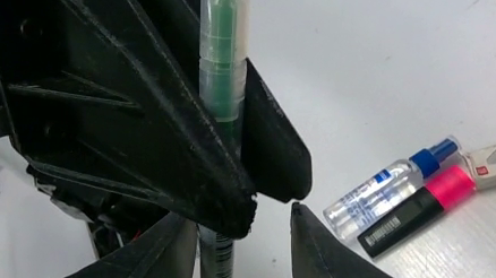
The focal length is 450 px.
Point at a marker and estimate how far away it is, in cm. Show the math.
Position in the image: (454, 185)
Opposite edges: (363, 247), (468, 176)
Size in the image = sqrt((468 - 363)^2 + (247 - 176)^2) = 127 px
True size: about 10.4 cm
Distance = focal length * true size / size in the image = 450 * 10.4 / 127 = 36.9 cm
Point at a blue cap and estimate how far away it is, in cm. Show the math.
Position in the image: (428, 159)
Opposite edges: (418, 167), (456, 142)
Size in the image = sqrt((456 - 418)^2 + (167 - 142)^2) = 45 px
True size: about 3.9 cm
Distance = focal length * true size / size in the image = 450 * 3.9 / 45 = 39.0 cm
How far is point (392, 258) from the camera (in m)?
0.372
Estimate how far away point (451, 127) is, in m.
0.409
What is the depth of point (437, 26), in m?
0.477
